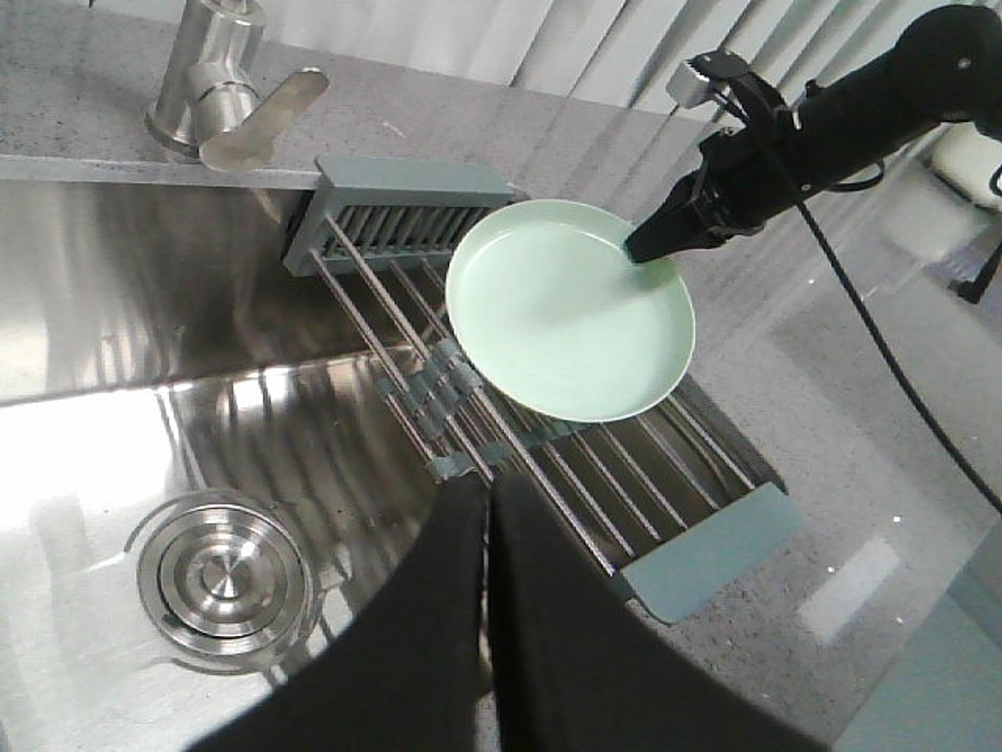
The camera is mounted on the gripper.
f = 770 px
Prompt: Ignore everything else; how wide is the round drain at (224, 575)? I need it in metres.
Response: approximately 0.107m

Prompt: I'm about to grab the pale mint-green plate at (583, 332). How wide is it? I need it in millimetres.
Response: approximately 175mm

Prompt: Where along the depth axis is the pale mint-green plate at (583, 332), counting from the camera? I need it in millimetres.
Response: approximately 542mm

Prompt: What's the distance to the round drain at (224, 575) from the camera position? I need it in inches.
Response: approximately 20.5in

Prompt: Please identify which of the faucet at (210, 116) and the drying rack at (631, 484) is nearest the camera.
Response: the faucet

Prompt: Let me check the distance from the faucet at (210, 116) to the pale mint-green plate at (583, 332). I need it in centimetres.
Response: approximately 27.4cm

